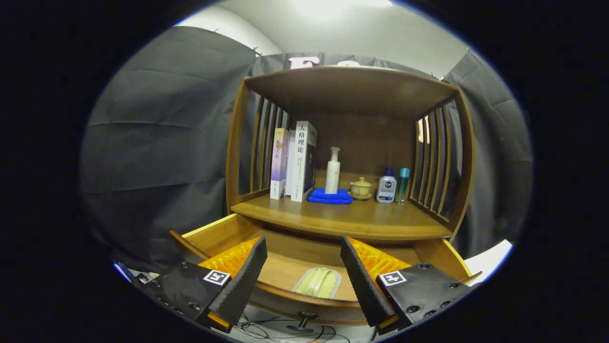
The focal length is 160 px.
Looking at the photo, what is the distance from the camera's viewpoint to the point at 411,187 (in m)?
0.509

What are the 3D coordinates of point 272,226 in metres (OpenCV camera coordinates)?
(-0.115, 0.176, 0.458)

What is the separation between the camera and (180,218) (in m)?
0.596

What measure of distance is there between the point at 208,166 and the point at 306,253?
2.488 feet

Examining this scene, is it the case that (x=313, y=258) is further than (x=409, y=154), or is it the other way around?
(x=409, y=154)

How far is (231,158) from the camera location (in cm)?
32.8

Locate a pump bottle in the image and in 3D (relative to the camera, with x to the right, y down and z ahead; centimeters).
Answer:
(332, 170), at (7.9, -2.7, 51.2)

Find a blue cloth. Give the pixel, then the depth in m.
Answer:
[330,196], 0.461 m

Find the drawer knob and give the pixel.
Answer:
(303,321)

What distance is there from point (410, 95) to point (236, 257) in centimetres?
51.2

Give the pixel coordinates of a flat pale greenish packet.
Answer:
(318, 282)

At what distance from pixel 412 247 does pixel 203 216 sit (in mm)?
974

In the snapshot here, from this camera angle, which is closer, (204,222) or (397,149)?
(397,149)

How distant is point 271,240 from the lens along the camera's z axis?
1.298 ft

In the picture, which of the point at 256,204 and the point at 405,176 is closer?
the point at 256,204

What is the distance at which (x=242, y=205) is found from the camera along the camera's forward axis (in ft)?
1.196

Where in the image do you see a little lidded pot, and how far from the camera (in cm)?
(361,187), 49.9 cm

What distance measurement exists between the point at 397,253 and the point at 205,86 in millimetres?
1276

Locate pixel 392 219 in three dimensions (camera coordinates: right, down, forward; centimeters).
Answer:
(20.5, 11.6, 33.0)

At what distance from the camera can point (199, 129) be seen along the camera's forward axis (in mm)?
684

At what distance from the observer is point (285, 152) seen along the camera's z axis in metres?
0.459

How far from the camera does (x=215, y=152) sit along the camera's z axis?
779 mm
